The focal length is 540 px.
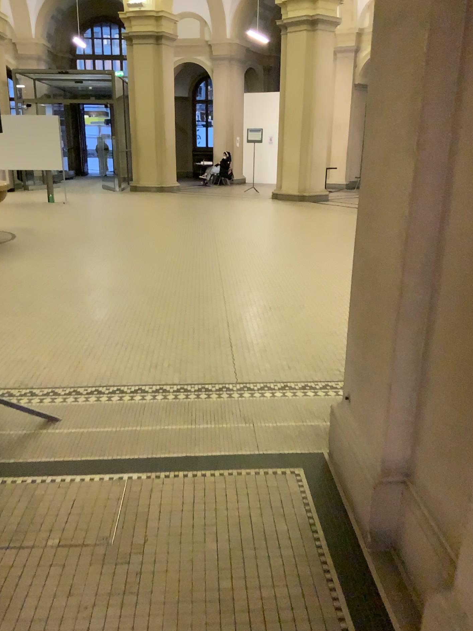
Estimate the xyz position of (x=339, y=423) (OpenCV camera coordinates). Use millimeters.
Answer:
(452, 475, 2365)

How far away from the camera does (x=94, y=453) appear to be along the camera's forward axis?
2.49 metres

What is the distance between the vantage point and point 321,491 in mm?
2248

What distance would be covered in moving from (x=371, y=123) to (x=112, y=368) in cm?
225

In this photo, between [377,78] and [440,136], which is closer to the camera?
[440,136]

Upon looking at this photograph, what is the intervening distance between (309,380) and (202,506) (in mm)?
1315

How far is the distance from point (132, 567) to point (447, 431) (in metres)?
1.13

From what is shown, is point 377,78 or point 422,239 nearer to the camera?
point 422,239

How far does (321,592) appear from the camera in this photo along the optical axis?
1.74 metres

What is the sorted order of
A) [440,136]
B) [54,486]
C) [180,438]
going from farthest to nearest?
[180,438]
[54,486]
[440,136]

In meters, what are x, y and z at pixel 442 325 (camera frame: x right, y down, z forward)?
(0.62, 0.03, 1.61)

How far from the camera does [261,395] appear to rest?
10.1ft

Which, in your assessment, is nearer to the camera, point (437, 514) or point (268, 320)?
point (437, 514)

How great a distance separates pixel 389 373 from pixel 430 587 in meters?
0.65

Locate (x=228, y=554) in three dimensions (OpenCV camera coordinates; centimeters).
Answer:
(-3, 84, 189)

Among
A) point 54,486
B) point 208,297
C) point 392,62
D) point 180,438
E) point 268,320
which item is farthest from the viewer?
point 208,297

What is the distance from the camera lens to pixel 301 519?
207 cm

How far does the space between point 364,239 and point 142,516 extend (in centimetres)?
136

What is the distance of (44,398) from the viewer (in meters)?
3.02

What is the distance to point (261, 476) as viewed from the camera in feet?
7.69

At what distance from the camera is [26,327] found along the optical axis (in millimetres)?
4105

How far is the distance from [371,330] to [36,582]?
4.70ft

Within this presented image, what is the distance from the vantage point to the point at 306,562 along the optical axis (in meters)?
1.86
